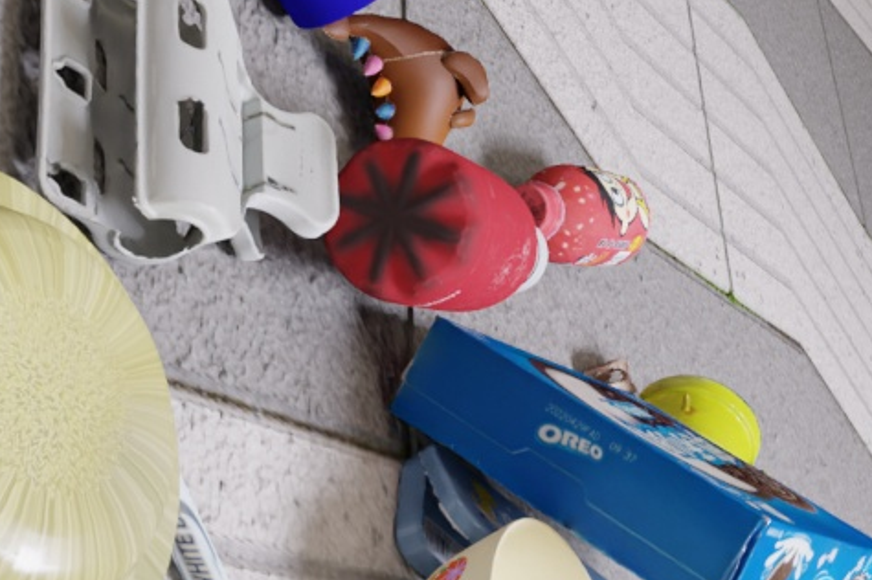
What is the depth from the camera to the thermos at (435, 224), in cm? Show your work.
Opposite edges: (324, 243), (545, 243)
Real size parallel to the image plane ≈ 10.9 cm
Size in pixels = 545 - 324 = 221 px
Focal length ≈ 1680 px
Distance = focal length × real size / size in pixels = 1680 × 10.9 / 221 = 82.9 cm
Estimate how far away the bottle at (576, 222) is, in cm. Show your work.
Opposite edges: (530, 211), (651, 212)
Real size parallel to the image plane ≈ 7.3 cm
Size in pixels = √((651 - 530)² + (212 - 211)²) = 121 px
Distance = focal length × real size / size in pixels = 1680 × 7.3 / 121 = 101.4 cm
